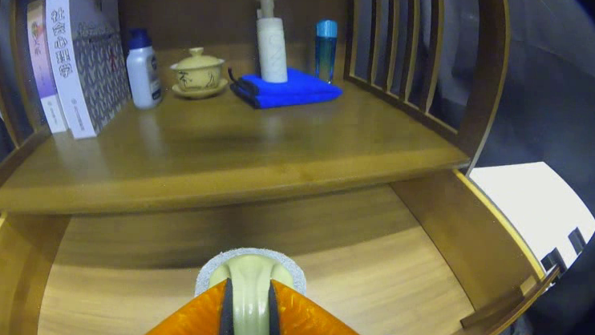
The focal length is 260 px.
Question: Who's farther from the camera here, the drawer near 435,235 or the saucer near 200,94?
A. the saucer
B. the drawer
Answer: A

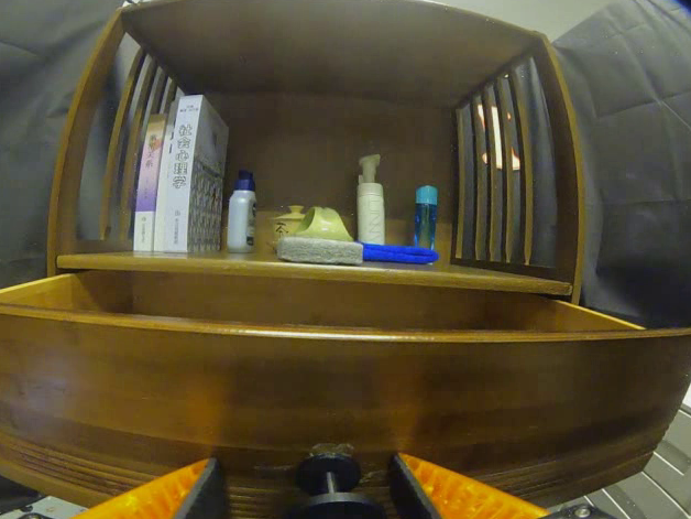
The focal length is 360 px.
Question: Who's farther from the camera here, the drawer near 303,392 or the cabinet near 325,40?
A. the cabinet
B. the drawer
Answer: A

